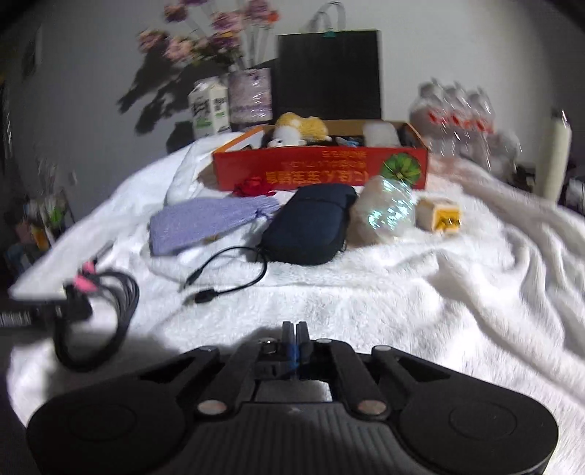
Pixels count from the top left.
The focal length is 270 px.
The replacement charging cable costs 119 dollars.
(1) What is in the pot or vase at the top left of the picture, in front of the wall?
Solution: pink flowers
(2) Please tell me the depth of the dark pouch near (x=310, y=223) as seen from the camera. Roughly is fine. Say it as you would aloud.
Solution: Twenty-three centimetres.
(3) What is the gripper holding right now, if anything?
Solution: The gripper does not appear to be holding anything.
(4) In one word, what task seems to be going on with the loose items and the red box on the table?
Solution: Tidying
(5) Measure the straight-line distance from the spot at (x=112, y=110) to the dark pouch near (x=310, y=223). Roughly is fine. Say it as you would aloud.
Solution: One hundred fifteen centimetres.
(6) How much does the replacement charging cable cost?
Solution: The replacement charging cable costs 119 dollars.
